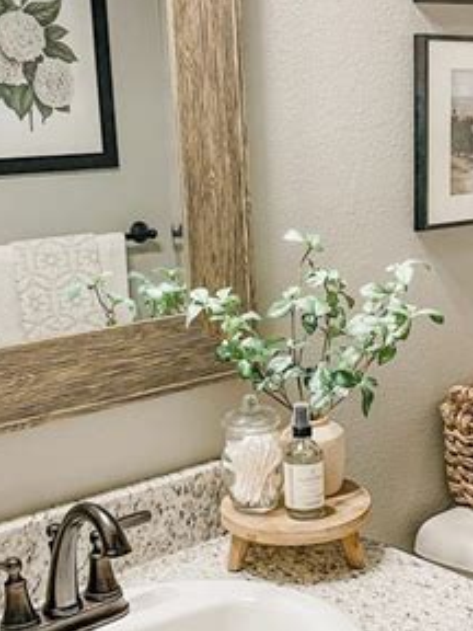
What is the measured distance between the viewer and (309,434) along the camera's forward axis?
1.25 metres

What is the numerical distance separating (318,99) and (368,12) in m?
0.15

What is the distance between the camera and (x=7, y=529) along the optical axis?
3.96 feet

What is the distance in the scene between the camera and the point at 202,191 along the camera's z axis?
132 cm

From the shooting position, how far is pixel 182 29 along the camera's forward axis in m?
1.29

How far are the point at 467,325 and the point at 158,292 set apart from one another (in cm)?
58

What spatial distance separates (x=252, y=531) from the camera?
122 cm

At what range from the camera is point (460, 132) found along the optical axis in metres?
1.57

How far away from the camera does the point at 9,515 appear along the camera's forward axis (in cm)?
125

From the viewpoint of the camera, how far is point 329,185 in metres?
1.45

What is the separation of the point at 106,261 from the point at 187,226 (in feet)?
0.40

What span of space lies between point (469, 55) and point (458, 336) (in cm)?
44

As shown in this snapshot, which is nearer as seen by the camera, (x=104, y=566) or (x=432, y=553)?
(x=104, y=566)

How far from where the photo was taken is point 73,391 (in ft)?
4.11

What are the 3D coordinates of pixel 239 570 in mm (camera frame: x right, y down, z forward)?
(4, 319, 1258)

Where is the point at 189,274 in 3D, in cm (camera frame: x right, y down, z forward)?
(-6, -5, 133)

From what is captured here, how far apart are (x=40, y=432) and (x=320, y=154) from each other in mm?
546

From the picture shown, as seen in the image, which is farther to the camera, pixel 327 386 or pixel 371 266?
pixel 371 266

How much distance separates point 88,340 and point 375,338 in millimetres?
363

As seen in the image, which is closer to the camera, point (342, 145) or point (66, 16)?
point (66, 16)

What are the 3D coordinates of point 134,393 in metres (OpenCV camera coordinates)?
(-0.13, 0.10, 1.30)
